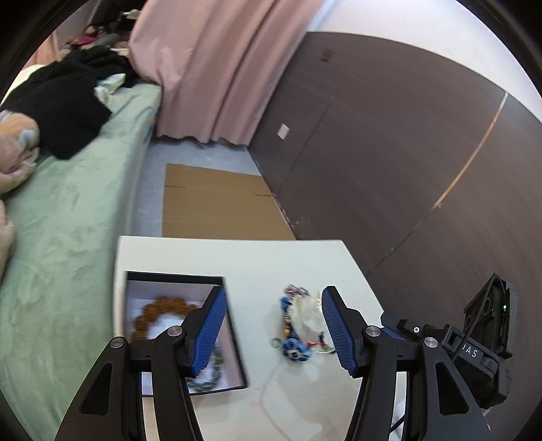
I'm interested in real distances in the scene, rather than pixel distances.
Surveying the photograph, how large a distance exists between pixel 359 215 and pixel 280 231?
44.2 cm

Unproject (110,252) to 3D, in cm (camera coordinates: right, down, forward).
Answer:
(-22.3, 2.3, 22.3)

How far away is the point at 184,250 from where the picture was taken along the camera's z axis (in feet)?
0.881

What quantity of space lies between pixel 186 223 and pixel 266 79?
1.116 m

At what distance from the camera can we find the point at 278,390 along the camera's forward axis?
0.627 feet

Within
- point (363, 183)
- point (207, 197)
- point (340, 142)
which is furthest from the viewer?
point (207, 197)

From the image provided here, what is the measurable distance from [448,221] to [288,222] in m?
0.833

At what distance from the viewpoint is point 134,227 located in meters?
0.720

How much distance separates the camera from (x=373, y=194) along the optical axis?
72.3cm

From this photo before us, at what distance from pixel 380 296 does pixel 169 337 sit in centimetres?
77.6

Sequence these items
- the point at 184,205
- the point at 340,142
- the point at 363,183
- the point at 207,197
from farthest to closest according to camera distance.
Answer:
the point at 207,197 > the point at 184,205 > the point at 340,142 > the point at 363,183

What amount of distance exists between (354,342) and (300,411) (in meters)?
0.196

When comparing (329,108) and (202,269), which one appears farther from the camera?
(329,108)

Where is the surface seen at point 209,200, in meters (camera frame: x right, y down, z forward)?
(-0.327, -0.183, 1.030)

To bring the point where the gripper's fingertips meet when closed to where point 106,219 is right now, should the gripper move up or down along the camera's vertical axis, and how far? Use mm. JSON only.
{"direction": "up", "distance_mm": 60}

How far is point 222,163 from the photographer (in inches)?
53.02

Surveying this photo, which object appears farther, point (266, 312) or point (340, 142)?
point (340, 142)

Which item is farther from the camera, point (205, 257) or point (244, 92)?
point (244, 92)

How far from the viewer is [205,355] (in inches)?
2.89

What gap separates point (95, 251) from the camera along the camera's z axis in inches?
7.83

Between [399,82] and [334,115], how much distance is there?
379mm

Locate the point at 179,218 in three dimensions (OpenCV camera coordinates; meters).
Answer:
(-0.415, -0.077, 0.862)

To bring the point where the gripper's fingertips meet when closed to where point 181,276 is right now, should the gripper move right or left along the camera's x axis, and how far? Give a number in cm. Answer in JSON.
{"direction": "left", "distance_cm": 8.8}

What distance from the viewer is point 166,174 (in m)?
1.024

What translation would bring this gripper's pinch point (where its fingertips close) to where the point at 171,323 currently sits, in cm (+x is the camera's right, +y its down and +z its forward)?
(-11.0, 6.0, 6.3)

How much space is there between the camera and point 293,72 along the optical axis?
112.9cm

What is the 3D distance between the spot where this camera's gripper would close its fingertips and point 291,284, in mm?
189
